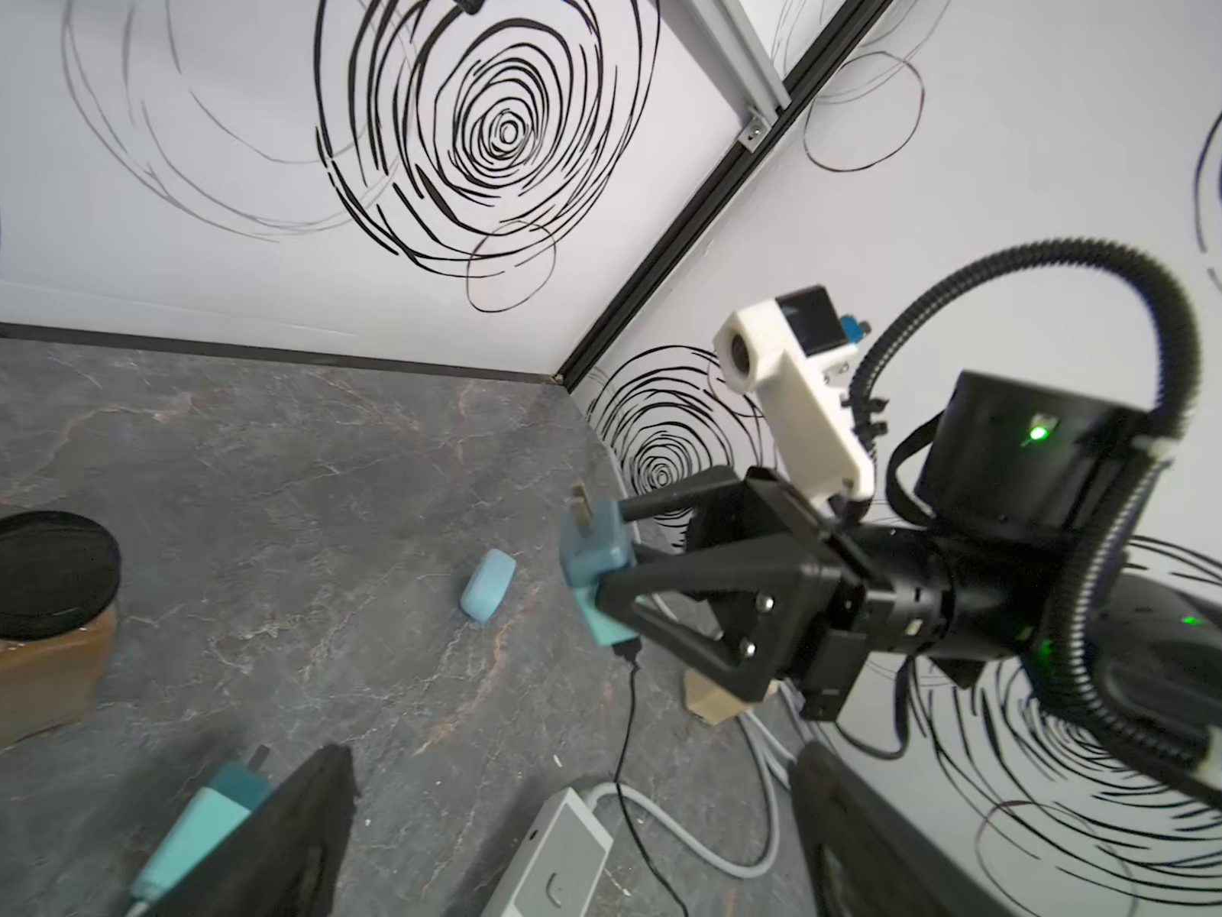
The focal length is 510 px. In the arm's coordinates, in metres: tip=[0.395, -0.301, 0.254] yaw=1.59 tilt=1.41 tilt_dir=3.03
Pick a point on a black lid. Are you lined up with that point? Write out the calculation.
Black lid: at (33, 626)
Going straight down, the gripper lands: below the picture
Offset right in the picture ≈ -0.111 m
Offset up in the picture ≈ 0.061 m
Picture right, in the arm's axes = (cos(yaw), sin(yaw)) = (cos(1.59), sin(1.59)) = (-0.019, 1.000)
Picture up, in the arm's axes = (-sin(yaw), cos(yaw)) = (-1.000, -0.019)
Move = offset right * picture right + offset up * picture up = -0.111 * (-0.019, 1.000) + 0.061 * (-1.000, -0.019) = (-0.059, -0.112) m
Target = tip + move = (0.395, -0.301) + (-0.059, -0.112) = (0.336, -0.413) m
Distance to move = sqrt((-0.059)^2 + (-0.112)^2) = 0.127 m
Lined up (within 0.02 m)? 0.127 >= 0.02, so no
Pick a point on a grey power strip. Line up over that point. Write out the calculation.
Grey power strip: at (554, 866)
Going straight down, the gripper lands: below the picture
Offset right in the picture ≈ 0.157 m
Offset up in the picture ≈ 0.055 m
Picture right, in the arm's axes = (cos(yaw), sin(yaw)) = (cos(1.59), sin(1.59)) = (-0.019, 1.000)
Picture up, in the arm's axes = (-sin(yaw), cos(yaw)) = (-1.000, -0.019)
Move = offset right * picture right + offset up * picture up = 0.157 * (-0.019, 1.000) + 0.055 * (-1.000, -0.019) = (-0.058, 0.156) m
Target = tip + move = (0.395, -0.301) + (-0.058, 0.156) = (0.337, -0.145) m
Distance to move = sqrt((-0.058)^2 + 0.156^2) = 0.166 m
Lined up to begin with (within 0.02 m)? 0.166 >= 0.02, so no
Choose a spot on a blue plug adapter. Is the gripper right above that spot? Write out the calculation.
Blue plug adapter: at (593, 556)
Going straight down, the gripper lands: below the picture
Offset right in the picture ≈ 0.047 m
Offset up in the picture ≈ 0.101 m
Picture right, in the arm's axes = (cos(yaw), sin(yaw)) = (cos(1.59), sin(1.59)) = (-0.019, 1.000)
Picture up, in the arm's axes = (-sin(yaw), cos(yaw)) = (-1.000, -0.019)
Move = offset right * picture right + offset up * picture up = 0.047 * (-0.019, 1.000) + 0.101 * (-1.000, -0.019) = (-0.102, 0.045) m
Target = tip + move = (0.395, -0.301) + (-0.102, 0.045) = (0.293, -0.256) m
Distance to move = sqrt((-0.102)^2 + 0.045^2) = 0.111 m
Lined up (within 0.02 m)? 0.111 >= 0.02, so no
